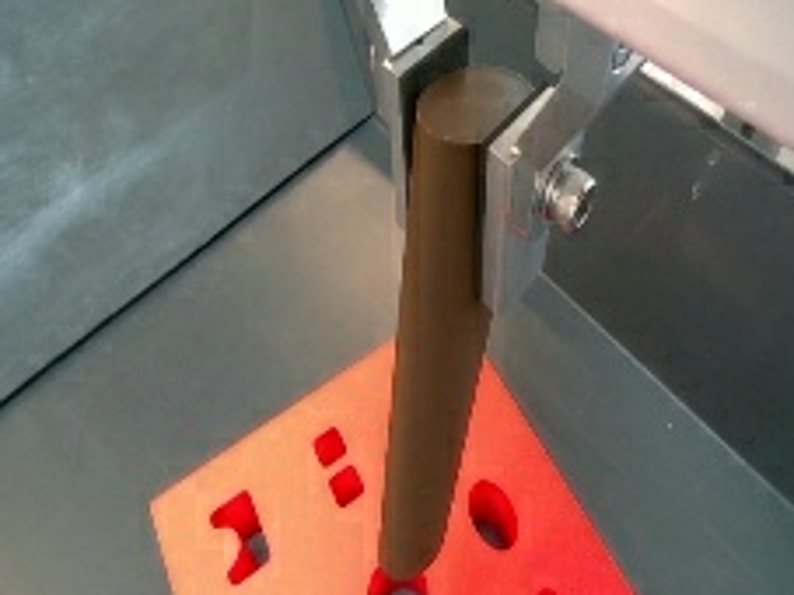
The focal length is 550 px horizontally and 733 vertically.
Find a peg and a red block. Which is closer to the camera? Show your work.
Peg: pixel (428, 327), depth ≈ 14.9 cm
Red block: pixel (316, 589), depth ≈ 31.8 cm
Compare the depths: 14.9 < 31.8
Closer: peg
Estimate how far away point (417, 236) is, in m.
0.136
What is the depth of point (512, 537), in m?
0.348
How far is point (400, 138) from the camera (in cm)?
13.1
